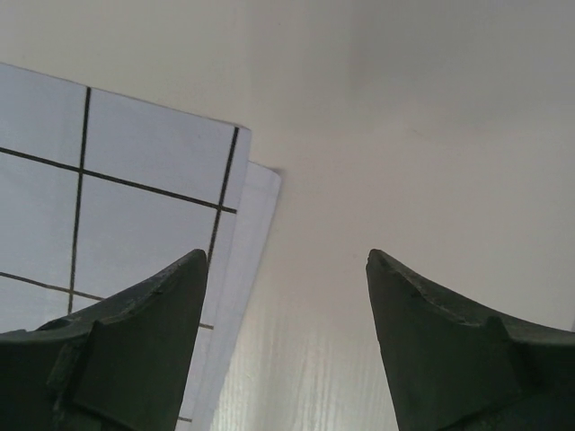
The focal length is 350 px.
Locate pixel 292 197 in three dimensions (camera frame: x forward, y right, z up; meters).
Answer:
(0.206, 0.001, 0.011)

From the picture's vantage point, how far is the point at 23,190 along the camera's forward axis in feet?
0.692

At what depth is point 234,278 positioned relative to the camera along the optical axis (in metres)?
0.222

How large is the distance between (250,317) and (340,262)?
69 millimetres

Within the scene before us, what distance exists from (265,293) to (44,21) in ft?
0.639

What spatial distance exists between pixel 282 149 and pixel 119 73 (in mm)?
98

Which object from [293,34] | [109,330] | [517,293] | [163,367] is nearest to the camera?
[109,330]

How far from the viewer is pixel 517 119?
0.190 metres

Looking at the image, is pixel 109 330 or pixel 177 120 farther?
pixel 177 120

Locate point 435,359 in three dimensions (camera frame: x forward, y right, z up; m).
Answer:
(0.081, 0.034, -0.033)

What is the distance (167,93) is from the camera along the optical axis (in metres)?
0.192

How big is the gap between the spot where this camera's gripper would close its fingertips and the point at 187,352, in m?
0.054

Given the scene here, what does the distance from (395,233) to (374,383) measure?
0.110m

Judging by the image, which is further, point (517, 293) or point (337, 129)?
point (517, 293)

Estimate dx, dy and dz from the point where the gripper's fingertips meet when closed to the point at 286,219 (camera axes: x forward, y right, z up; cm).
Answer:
(6.1, -0.1, 1.4)

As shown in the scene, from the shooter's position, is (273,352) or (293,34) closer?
(293,34)

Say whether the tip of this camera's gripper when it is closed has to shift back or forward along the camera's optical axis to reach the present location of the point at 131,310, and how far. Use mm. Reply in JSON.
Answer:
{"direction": "back", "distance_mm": 66}

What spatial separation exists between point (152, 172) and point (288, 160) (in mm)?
80

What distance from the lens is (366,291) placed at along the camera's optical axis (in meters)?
0.221

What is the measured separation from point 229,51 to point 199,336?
17.8cm

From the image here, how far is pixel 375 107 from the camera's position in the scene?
190 millimetres

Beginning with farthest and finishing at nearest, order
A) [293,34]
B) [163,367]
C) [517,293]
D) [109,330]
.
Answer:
[517,293] > [293,34] > [163,367] > [109,330]

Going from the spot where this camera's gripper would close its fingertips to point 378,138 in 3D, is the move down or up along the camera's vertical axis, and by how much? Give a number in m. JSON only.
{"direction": "up", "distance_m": 0.059}

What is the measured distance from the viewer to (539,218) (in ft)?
0.670

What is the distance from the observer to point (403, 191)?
203 millimetres

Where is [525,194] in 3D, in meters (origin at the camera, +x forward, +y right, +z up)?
(0.200, 0.135, 0.012)

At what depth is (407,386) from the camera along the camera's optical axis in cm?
9.9
